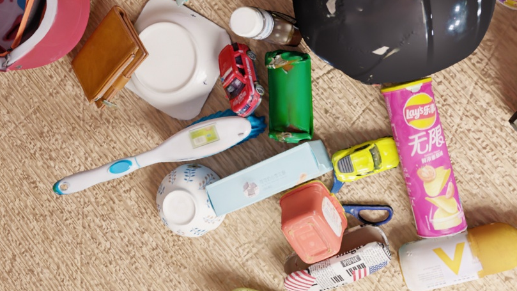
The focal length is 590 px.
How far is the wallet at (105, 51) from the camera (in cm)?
89.9
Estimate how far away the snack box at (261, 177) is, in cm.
84.8
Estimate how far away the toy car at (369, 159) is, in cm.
82.9
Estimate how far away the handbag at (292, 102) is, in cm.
81.9
